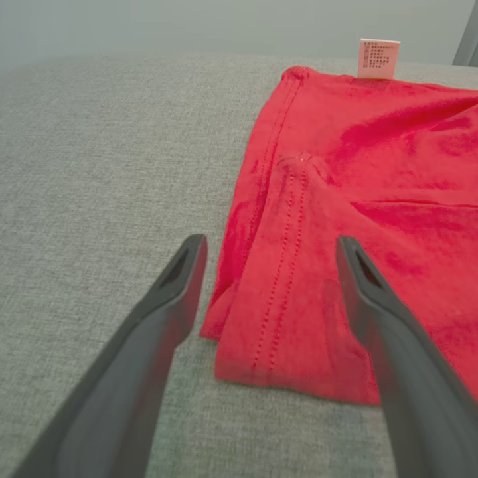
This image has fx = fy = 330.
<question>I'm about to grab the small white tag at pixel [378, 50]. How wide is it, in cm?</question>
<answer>The small white tag at pixel [378, 50]: about 2.6 centimetres.</answer>
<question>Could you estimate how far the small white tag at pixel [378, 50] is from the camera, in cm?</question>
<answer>That's 21.8 centimetres.</answer>
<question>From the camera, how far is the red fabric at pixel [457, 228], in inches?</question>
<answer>Roughly 5.5 inches.</answer>
